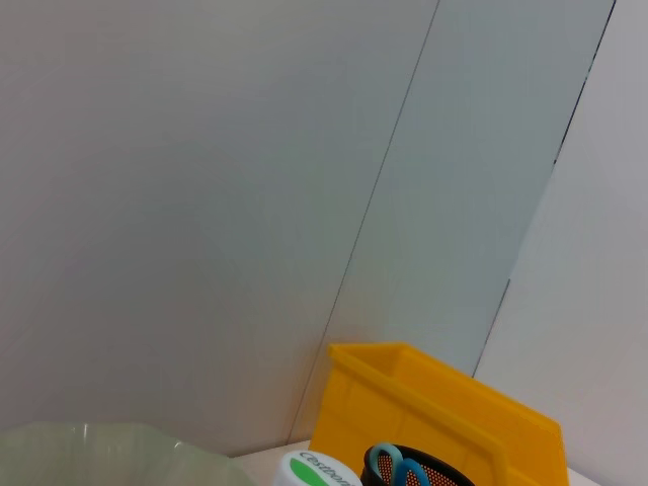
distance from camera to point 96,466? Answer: Depth: 41.7 cm.
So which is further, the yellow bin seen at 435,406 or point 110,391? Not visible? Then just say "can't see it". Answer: The yellow bin seen at 435,406 is deeper.
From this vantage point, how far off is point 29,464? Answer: Estimated at 38.9 cm.
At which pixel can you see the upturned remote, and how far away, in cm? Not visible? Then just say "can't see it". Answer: can't see it
